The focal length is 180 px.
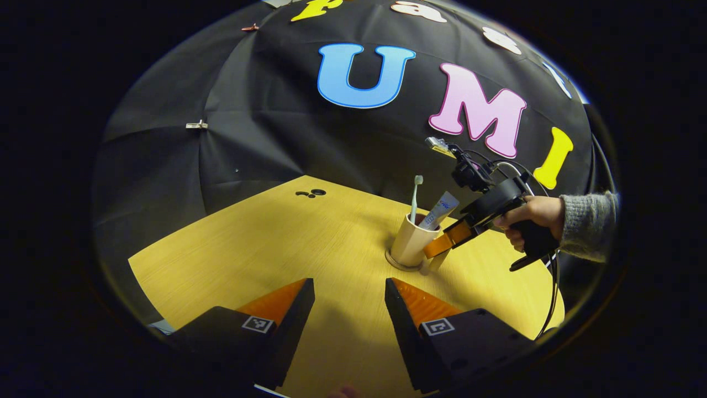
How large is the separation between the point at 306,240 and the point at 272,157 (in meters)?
0.50

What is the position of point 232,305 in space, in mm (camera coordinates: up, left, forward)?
(-167, 172, 166)

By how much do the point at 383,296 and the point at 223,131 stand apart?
789mm

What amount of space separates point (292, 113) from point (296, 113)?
0.064 feet

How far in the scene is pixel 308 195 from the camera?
59.5 centimetres

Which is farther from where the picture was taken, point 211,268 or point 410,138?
point 410,138

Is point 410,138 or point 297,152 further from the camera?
point 297,152

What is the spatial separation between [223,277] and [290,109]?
0.65m

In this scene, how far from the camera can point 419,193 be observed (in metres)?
0.64

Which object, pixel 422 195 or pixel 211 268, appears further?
pixel 422 195

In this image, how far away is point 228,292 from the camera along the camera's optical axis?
18.5 cm

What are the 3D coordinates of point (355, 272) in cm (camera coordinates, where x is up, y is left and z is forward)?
(-14.4, -0.5, 30.1)

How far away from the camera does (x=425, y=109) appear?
0.45 m

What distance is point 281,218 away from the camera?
0.42 m

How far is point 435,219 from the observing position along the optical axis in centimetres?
30.2

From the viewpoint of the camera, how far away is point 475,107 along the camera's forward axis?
15.12 inches

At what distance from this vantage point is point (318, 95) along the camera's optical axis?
0.51 meters

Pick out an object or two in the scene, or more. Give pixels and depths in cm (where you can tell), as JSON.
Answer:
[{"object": "pale green toothbrush", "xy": [414, 196]}, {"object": "white toothpaste tube", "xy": [443, 208], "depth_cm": 29.0}, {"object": "desktop", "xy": [248, 242], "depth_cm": 30.7}, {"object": "cream cup", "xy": [410, 241], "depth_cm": 31.7}, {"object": "round wooden coaster", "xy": [394, 262], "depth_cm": 33.9}]
